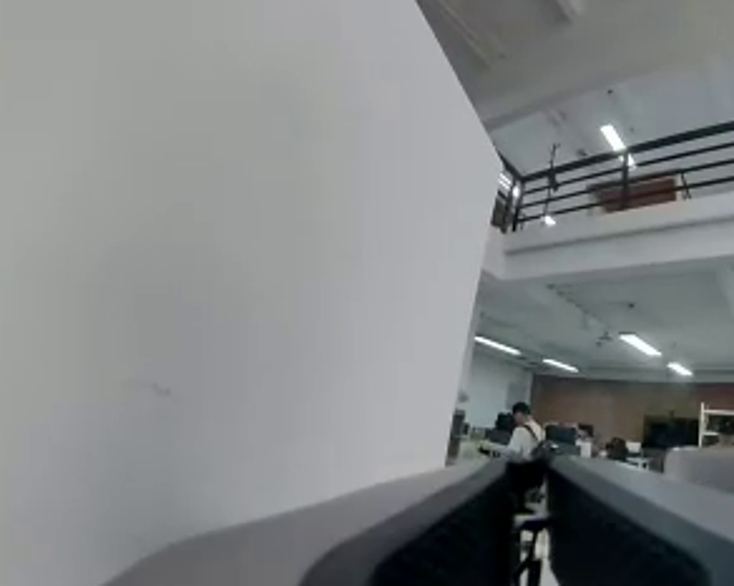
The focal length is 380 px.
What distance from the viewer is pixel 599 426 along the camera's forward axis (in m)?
5.015

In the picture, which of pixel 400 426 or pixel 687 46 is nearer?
pixel 400 426

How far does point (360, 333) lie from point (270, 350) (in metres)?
0.228

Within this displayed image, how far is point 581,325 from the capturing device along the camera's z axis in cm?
417.6

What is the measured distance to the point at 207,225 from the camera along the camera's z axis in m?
0.825

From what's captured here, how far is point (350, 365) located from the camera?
973 millimetres

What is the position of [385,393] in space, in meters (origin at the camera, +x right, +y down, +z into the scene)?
(0.041, 0.263, 1.015)

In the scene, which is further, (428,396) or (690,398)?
(690,398)

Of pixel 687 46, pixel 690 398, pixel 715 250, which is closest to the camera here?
pixel 715 250

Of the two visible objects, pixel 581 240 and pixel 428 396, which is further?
pixel 581 240

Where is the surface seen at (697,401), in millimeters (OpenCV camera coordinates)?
(4834, 1803, 4172)

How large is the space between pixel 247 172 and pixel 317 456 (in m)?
0.649

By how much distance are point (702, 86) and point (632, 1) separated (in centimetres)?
175.5

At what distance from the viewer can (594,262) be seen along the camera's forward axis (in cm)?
260.6

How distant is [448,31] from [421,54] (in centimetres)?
485.7

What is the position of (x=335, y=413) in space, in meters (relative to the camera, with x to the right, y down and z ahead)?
(-0.083, 0.285, 0.939)

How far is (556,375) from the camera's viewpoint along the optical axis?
555.7 centimetres

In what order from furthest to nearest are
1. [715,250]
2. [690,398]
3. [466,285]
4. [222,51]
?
[690,398] > [715,250] > [466,285] > [222,51]

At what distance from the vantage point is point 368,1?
1.040 meters

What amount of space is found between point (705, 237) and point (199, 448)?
112.86 inches

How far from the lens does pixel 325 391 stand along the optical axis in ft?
3.055

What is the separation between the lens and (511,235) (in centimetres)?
339.0

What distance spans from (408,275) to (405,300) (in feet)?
0.233
